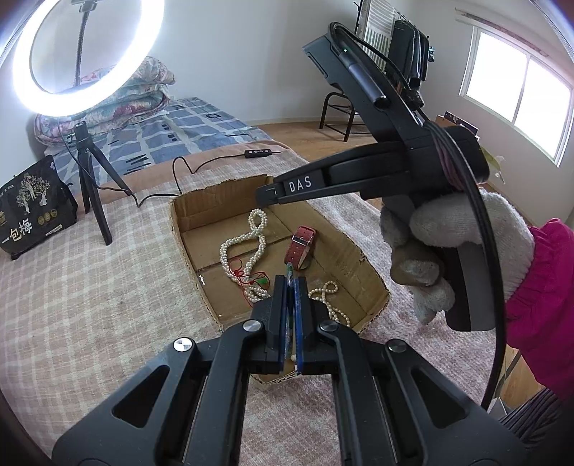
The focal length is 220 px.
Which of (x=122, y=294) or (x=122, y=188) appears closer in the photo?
(x=122, y=294)

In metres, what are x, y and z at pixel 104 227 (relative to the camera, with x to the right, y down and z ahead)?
(-0.300, 0.002, 0.270)

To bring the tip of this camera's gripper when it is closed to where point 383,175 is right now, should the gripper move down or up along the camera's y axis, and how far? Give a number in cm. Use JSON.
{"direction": "up", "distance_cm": 5.7}

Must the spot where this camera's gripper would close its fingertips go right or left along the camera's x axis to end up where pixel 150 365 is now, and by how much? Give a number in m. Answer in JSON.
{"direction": "left", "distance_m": 0.045}

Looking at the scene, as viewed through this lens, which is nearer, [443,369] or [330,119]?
[443,369]

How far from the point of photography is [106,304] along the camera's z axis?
19.8 centimetres

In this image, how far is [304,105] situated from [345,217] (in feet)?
6.023

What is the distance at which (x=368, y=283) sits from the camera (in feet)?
0.783

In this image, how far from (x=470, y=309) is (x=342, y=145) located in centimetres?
170.3

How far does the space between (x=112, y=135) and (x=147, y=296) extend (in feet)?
2.761

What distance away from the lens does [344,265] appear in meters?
0.269

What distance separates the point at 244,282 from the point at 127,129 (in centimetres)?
92.0

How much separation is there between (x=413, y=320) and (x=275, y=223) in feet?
0.820

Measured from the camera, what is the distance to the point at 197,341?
19.8 centimetres

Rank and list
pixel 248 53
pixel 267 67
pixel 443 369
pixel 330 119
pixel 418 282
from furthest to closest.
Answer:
pixel 330 119, pixel 267 67, pixel 248 53, pixel 443 369, pixel 418 282

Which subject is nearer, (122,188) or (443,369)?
(443,369)

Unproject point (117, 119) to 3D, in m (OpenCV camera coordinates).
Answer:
(-0.776, -0.485, 0.693)

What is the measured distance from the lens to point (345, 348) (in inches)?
2.57

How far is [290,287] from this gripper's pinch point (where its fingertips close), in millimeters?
15

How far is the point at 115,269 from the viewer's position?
0.240m

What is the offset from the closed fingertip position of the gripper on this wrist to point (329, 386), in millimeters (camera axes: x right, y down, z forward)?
(43, 130, 51)

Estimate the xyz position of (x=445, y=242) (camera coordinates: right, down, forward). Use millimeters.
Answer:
(78, 8, 89)

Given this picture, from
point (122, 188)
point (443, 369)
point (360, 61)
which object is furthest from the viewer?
point (122, 188)

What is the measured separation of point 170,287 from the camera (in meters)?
0.241

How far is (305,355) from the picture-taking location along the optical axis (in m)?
0.068

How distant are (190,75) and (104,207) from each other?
4.312 feet

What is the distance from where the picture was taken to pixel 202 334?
0.205 metres
